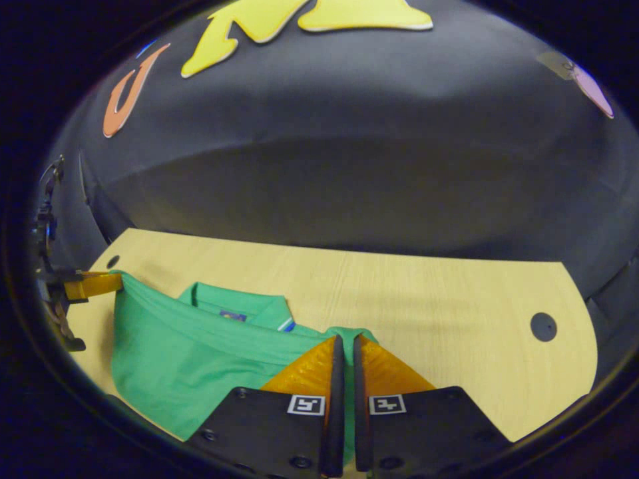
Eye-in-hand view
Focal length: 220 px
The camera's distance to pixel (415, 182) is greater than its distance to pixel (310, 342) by 44 mm.
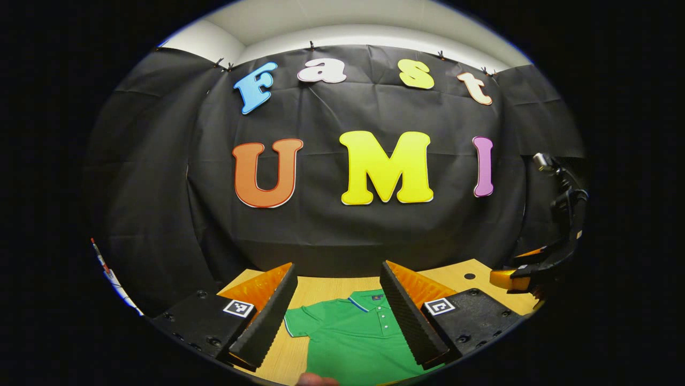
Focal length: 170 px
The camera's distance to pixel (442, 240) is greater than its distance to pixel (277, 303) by 507 mm.
